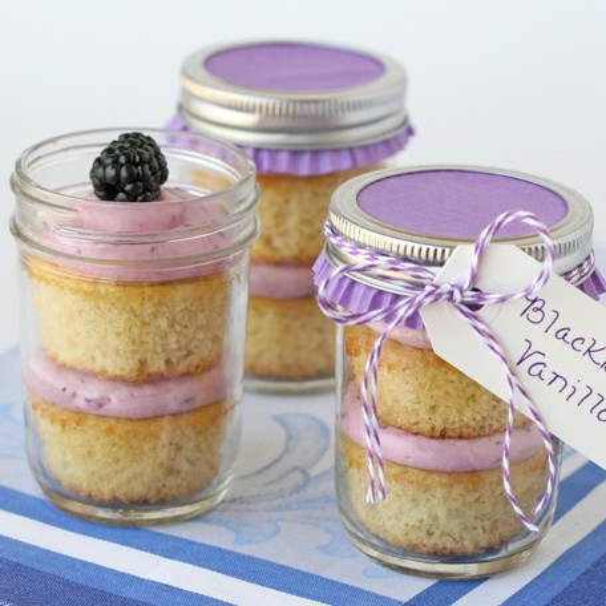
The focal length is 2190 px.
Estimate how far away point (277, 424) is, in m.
0.72
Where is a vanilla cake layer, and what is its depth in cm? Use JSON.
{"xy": [441, 503], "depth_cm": 60.0}
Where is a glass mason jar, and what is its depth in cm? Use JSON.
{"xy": [133, 327], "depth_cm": 61.6}
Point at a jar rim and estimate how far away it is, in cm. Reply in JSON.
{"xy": [443, 247], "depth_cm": 57.9}
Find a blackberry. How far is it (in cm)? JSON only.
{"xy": [129, 169], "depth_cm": 62.1}
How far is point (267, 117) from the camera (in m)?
0.71
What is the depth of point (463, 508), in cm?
60.1
